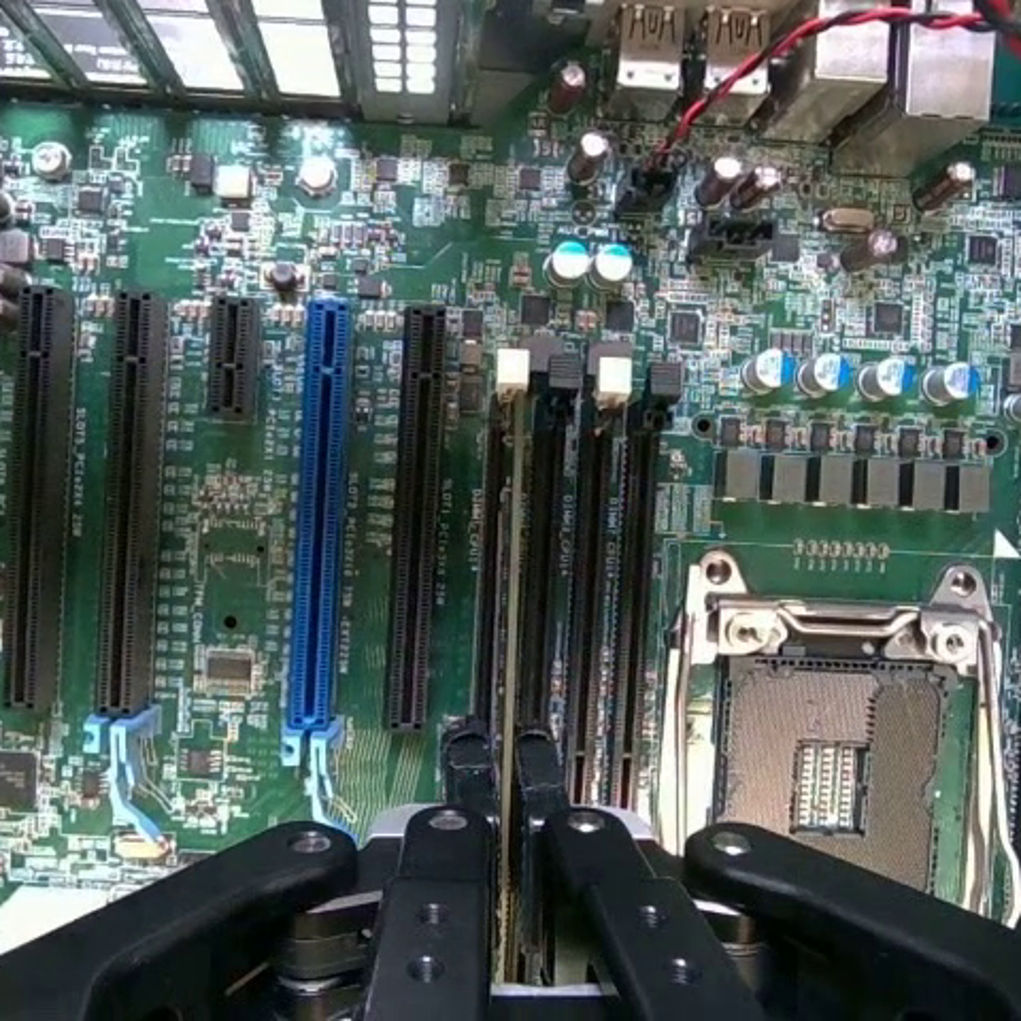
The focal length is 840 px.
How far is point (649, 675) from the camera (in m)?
0.185
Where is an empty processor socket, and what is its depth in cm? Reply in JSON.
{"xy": [837, 747], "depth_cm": 18.6}
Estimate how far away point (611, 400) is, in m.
0.169
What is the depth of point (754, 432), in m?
0.186
